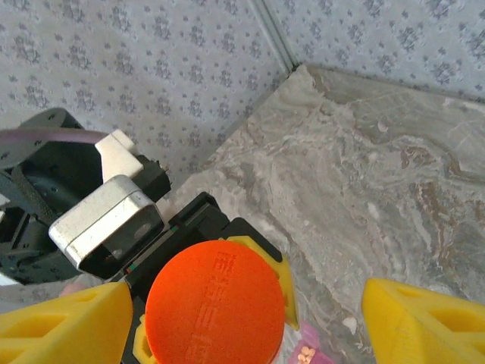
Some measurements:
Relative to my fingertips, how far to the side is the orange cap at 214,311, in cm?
Left by 1.1cm
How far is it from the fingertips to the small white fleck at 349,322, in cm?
38.3cm
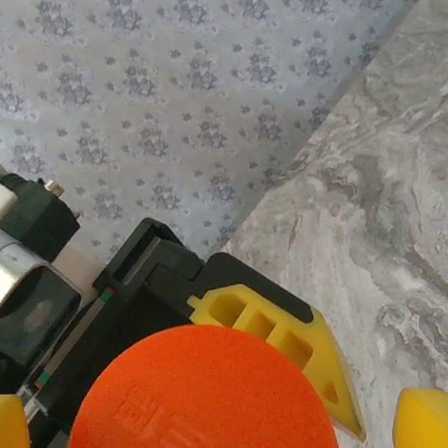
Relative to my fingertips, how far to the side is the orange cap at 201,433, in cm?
Left by 0.2cm
